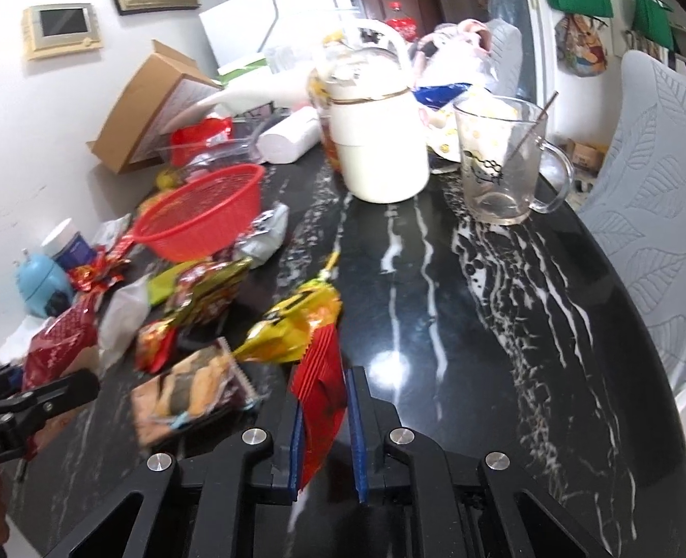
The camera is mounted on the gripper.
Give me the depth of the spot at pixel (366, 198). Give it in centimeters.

I'd say 33.4 centimeters.

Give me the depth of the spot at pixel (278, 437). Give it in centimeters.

I'd say 7.3 centimeters.

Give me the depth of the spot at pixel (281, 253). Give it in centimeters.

I'd say 31.4 centimeters.

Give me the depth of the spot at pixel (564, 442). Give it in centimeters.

I'd say 13.1 centimeters.

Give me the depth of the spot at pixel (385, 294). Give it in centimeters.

I'd say 24.5 centimeters.

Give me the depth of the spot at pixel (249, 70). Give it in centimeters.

I'd say 62.9 centimeters.

